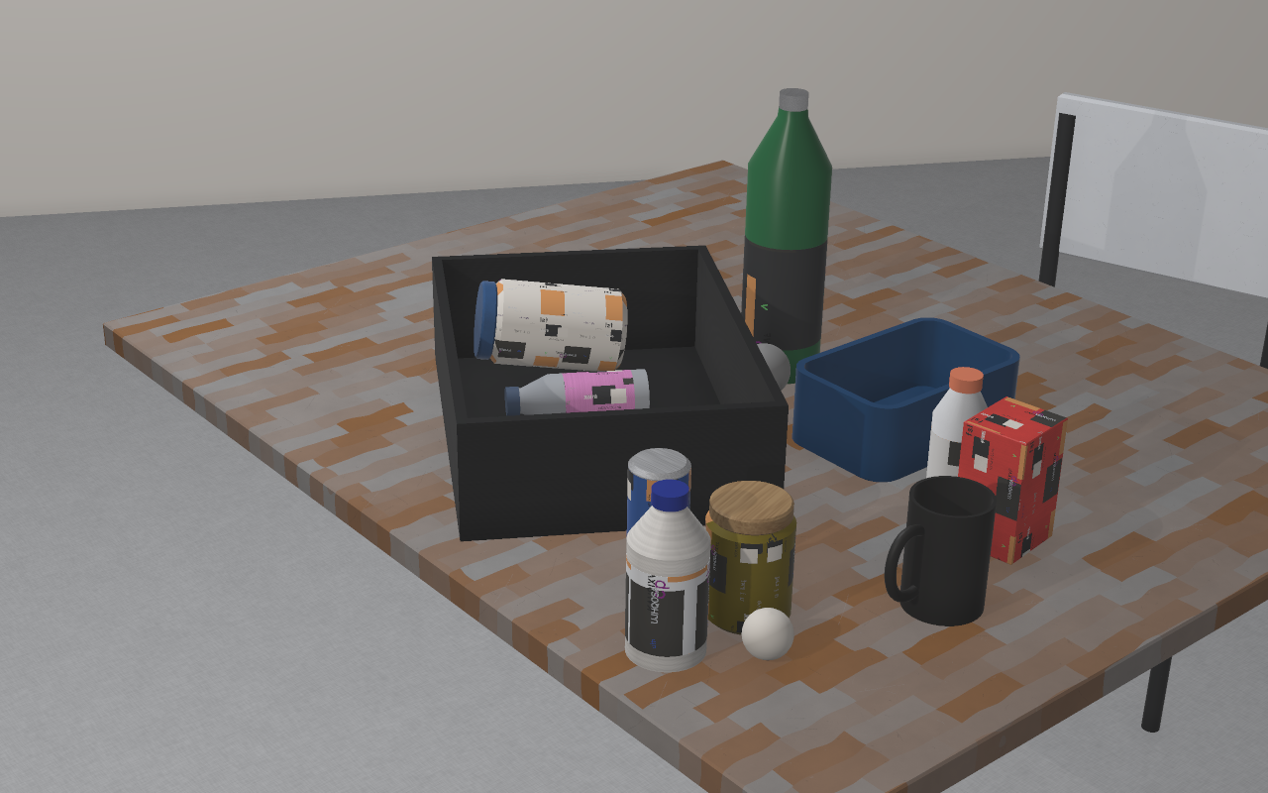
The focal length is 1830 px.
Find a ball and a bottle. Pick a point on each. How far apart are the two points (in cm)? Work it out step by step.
Ball: pixel (768, 633), depth ≈ 147.5 cm
Bottle: pixel (667, 583), depth ≈ 144.5 cm
Difference in the image plane ≈ 9.3 cm
Depth difference = 147.5 - 144.5 = 3.0 cm
Total distance = sqrt(difference in the image plane^2 + depth difference^2) = sqrt(9.3^2 + 3.0^2) = 9.8 cm
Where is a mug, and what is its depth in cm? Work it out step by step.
Position in the image: (944, 551)
Edges: (930, 623), (947, 475)
Size in pixels = sqrt((947 - 930)^2 + (623 - 475)^2) = 149 px
True size ≈ 12.7 cm
Distance = focal length * true size / size in pixels = 1830 * 12.7 / 149 = 156.0 cm
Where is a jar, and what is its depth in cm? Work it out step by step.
Position in the image: (550, 325)
Edges: (474, 319), (626, 332)
Size in pixels = sqrt((626 - 474)^2 + (332 - 319)^2) = 153 px
True size ≈ 15.4 cm
Distance = focal length * true size / size in pixels = 1830 * 15.4 / 153 = 184.2 cm
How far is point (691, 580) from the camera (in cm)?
145.0
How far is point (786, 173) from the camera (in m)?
1.87
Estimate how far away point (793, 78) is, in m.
5.06
